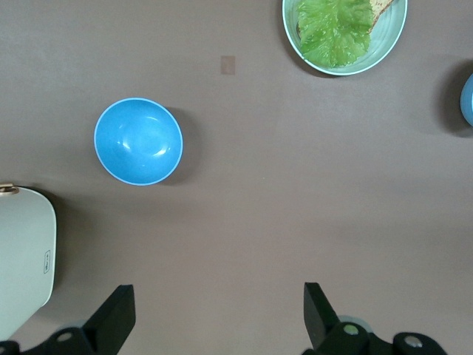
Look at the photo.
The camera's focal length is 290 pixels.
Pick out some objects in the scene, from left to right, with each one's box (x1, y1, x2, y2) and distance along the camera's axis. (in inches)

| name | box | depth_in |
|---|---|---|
| blue bowl | [94, 98, 183, 186] | 19.2 |
| light green plate | [282, 0, 408, 75] | 18.3 |
| green lettuce leaf | [297, 0, 373, 68] | 17.3 |

